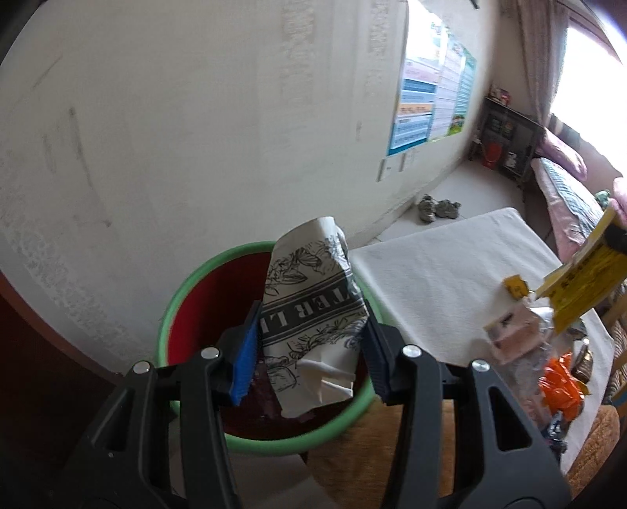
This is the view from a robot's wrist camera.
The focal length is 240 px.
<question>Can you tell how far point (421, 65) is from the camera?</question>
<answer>about 59.0 centimetres</answer>
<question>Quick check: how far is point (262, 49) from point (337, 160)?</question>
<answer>about 34.6 centimetres</answer>
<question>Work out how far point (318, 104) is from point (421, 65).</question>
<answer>about 51.8 centimetres</answer>
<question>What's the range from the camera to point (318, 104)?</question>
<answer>about 43.2 centimetres</answer>
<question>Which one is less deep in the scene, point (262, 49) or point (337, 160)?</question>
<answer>point (262, 49)</answer>
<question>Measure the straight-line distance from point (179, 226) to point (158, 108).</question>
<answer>about 20.2 centimetres</answer>
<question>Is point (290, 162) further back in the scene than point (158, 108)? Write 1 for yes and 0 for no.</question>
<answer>1</answer>
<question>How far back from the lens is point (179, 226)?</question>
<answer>about 36.8 centimetres</answer>
